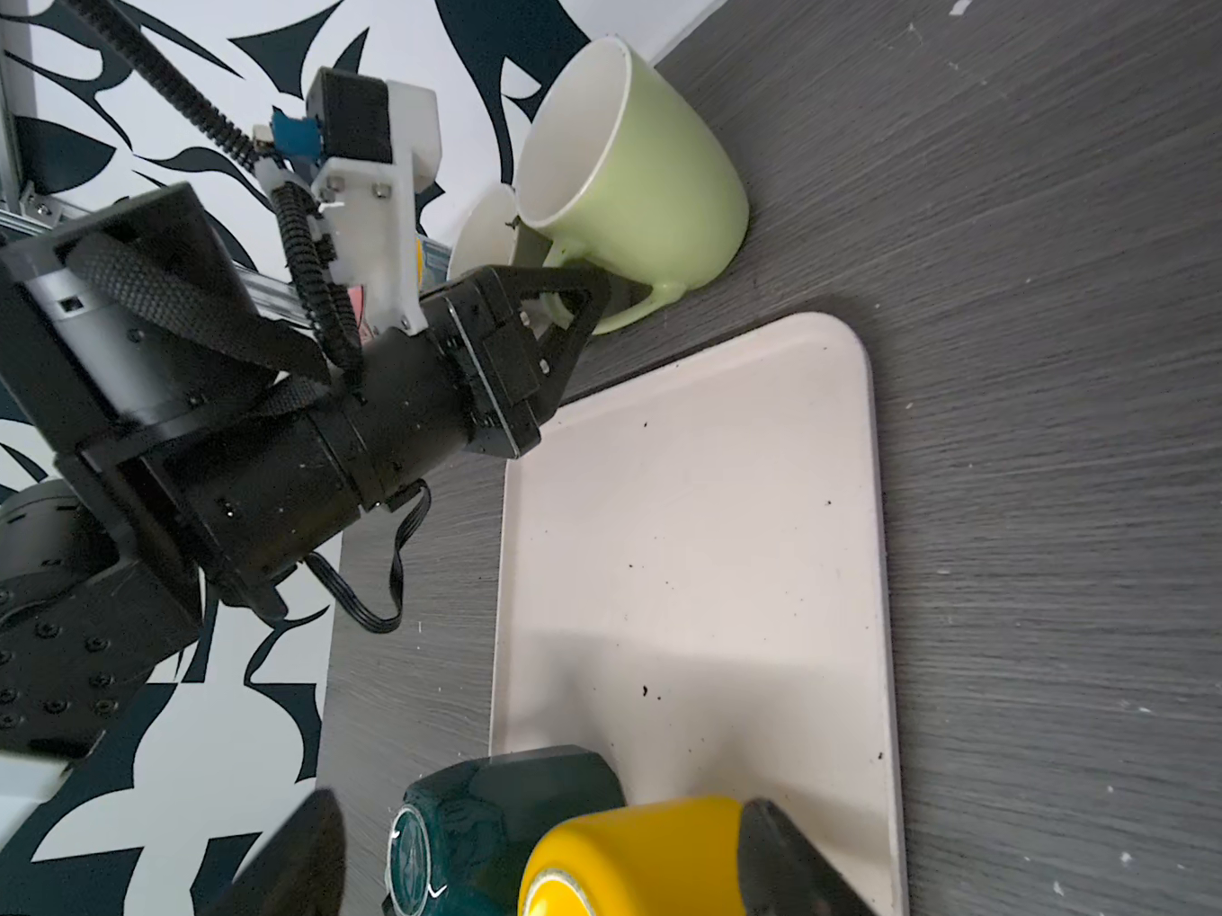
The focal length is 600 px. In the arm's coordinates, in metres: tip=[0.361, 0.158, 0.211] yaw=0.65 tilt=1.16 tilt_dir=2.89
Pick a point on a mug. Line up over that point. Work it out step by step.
Mug: pixel (628, 182)
Spot straight below the gripper: (1026, 772)
Error right in the image ≈ -0.067 m
Error up in the image ≈ 0.224 m
Image right, in the arm's axes = (cos(yaw), sin(yaw)) = (cos(0.65), sin(0.65)) = (0.796, 0.605)
Image up, in the arm's axes = (-sin(yaw), cos(yaw)) = (-0.605, 0.796)
Move = error right × image right + error up × image up = -0.067 × (0.796, 0.605) + 0.224 × (-0.605, 0.796) = (-0.189, 0.138) m
Target = tip + move = (0.361, 0.158) + (-0.189, 0.138) = (0.172, 0.296) m
Length of the move = √((-0.189)² + 0.138²) = 0.234 m
Lined up before the move (within 0.02 m)? 0.234 ≥ 0.02, so no
